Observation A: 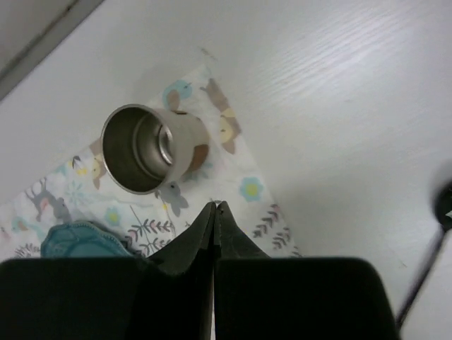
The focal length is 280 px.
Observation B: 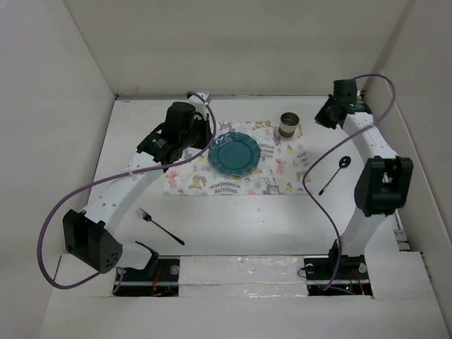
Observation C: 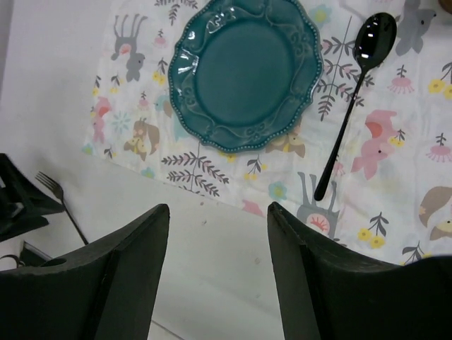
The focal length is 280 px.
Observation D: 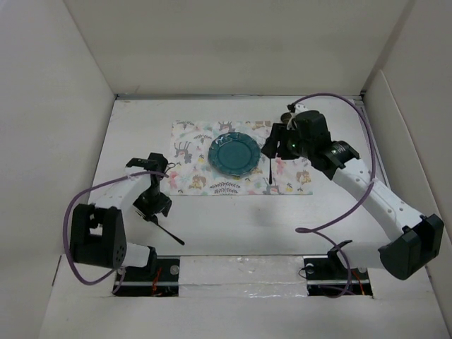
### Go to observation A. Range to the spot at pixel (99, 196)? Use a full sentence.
From where the picture was taken, the spot at pixel (99, 196) is about 363 mm away.

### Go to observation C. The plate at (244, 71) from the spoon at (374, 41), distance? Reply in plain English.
Straight-line distance, the plate at (244, 71) to the spoon at (374, 41): 151 mm.

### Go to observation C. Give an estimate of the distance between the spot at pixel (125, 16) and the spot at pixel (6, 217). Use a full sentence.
The segment joining the spot at pixel (125, 16) and the spot at pixel (6, 217) has a length of 346 mm.

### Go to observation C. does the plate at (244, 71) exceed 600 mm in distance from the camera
No.

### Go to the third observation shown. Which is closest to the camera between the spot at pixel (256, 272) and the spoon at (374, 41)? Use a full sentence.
Comparing the spot at pixel (256, 272) with the spoon at (374, 41), the nearer to the camera is the spoon at (374, 41).

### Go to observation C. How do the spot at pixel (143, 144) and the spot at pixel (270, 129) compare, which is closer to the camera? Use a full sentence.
For the spot at pixel (143, 144) versus the spot at pixel (270, 129), closer to the camera is the spot at pixel (270, 129).

